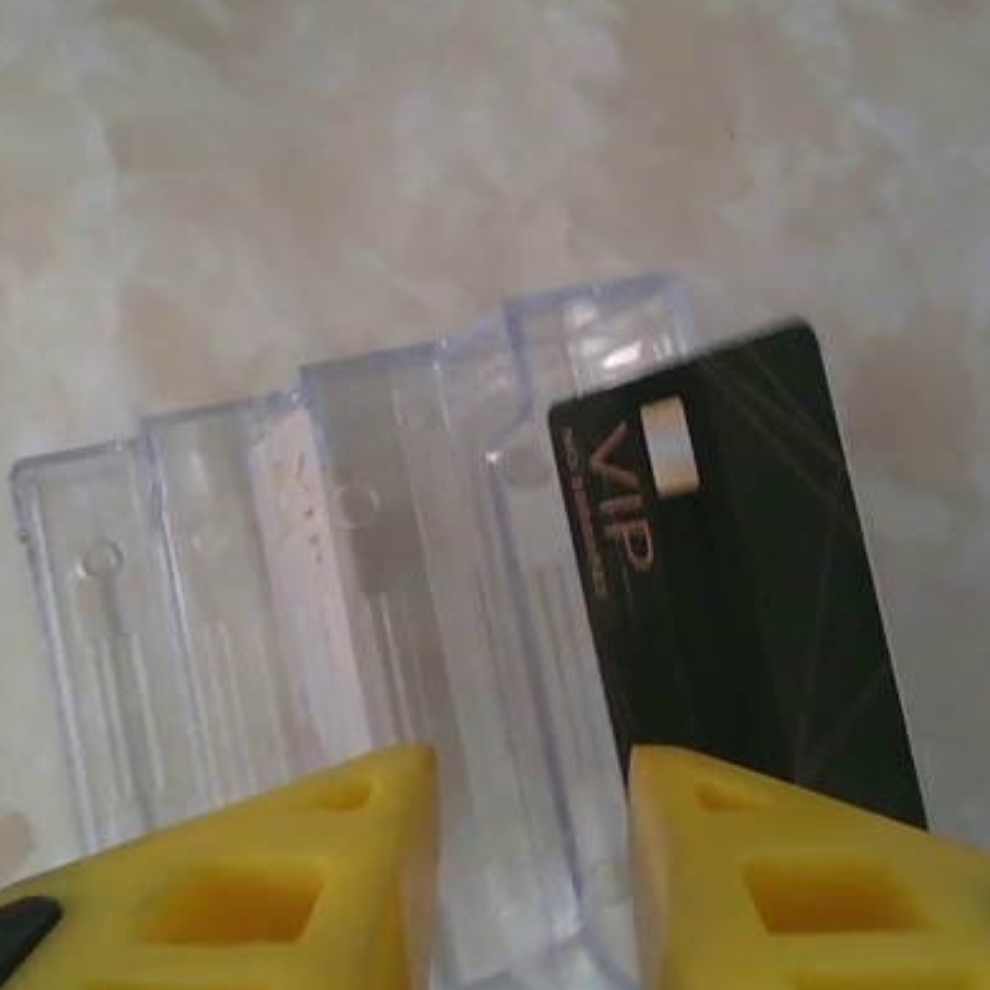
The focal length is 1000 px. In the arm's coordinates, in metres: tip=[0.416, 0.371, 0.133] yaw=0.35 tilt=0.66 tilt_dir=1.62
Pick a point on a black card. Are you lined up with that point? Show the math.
Black card: at (735, 565)
Where the gripper would land if lowered straight down: (405, 688)
Offset right in the picture ≈ 0.028 m
Offset up in the picture ≈ 0.023 m
Picture right, in the arm's axes = (cos(yaw), sin(yaw)) = (cos(0.35), sin(0.35)) = (0.939, 0.343)
Picture up, in the arm's axes = (-sin(yaw), cos(yaw)) = (-0.343, 0.939)
Move = offset right × picture right + offset up × picture up = 0.028 × (0.939, 0.343) + 0.023 × (-0.343, 0.939) = (0.018, 0.031) m
Goal = tip + move = (0.416, 0.371) + (0.018, 0.031) = (0.434, 0.402) m
Length of the move = √(0.018² + 0.031²) = 0.036 m
Lined up (within 0.02 m)? 0.036 ≥ 0.02, so no
